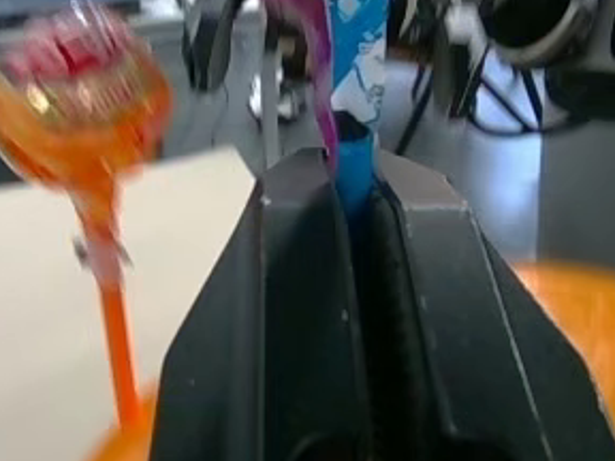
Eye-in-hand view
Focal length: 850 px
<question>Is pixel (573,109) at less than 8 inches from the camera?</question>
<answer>no</answer>
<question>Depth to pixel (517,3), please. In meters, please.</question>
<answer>0.412 meters</answer>
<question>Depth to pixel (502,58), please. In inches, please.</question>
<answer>17.5 inches</answer>
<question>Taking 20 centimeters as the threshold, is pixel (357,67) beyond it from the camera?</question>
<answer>no</answer>
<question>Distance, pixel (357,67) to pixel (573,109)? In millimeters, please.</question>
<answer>402 millimeters</answer>
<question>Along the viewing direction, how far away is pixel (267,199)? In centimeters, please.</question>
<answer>7.7 centimeters</answer>
